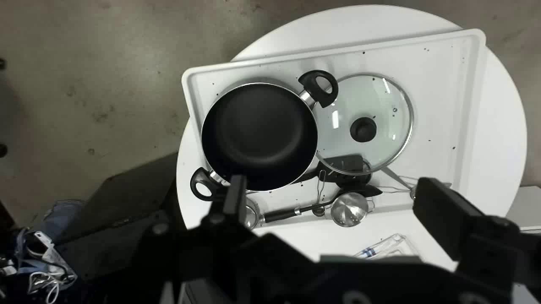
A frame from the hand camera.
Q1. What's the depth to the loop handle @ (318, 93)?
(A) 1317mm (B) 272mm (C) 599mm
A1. C

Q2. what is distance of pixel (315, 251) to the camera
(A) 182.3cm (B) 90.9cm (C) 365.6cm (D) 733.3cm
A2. B

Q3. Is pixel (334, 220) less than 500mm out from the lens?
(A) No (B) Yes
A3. A

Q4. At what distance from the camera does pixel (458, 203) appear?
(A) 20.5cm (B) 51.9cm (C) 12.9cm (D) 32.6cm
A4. C

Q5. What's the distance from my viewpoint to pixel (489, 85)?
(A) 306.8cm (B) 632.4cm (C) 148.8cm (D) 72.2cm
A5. D

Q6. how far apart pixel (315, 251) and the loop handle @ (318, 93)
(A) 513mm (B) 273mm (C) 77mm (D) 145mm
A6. A

